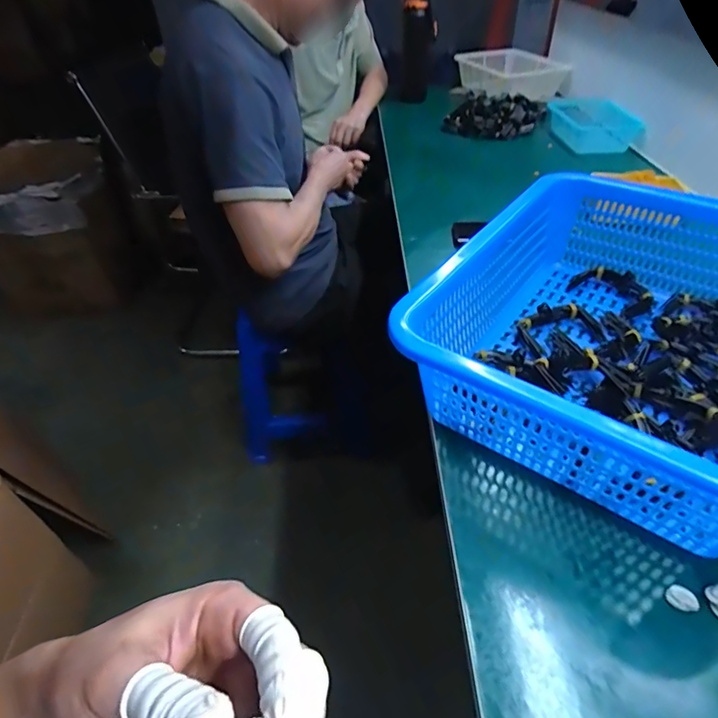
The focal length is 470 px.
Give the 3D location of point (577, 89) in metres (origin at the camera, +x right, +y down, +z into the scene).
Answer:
(0.658, -0.814, 1.412)

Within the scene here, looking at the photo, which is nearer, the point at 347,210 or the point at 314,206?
the point at 314,206

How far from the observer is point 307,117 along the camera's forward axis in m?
1.438

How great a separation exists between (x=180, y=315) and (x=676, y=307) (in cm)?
149.6

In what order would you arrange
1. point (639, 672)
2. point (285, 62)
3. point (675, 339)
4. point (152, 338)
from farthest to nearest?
point (152, 338)
point (285, 62)
point (675, 339)
point (639, 672)

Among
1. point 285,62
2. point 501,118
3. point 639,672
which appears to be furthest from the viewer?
point 501,118

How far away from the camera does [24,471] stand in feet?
4.017

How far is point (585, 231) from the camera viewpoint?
26.54 inches

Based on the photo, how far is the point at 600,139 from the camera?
1.075 metres

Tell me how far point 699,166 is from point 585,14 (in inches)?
22.51

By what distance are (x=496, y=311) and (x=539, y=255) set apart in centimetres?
15.6

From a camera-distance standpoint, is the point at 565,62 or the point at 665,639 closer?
the point at 665,639

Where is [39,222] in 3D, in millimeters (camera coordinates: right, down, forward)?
(-1099, -471, 1614)

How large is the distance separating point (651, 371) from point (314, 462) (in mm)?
921

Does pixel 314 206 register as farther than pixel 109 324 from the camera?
No

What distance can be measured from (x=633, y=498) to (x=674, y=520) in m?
0.031

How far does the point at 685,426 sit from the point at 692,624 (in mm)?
199

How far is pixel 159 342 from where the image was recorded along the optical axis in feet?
5.471

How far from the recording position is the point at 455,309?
517 mm

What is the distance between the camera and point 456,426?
1.558 feet

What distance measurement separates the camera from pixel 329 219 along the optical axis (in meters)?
1.017

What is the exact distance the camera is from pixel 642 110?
1423 mm

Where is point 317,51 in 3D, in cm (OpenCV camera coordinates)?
(-11.5, -84.9, 129.3)
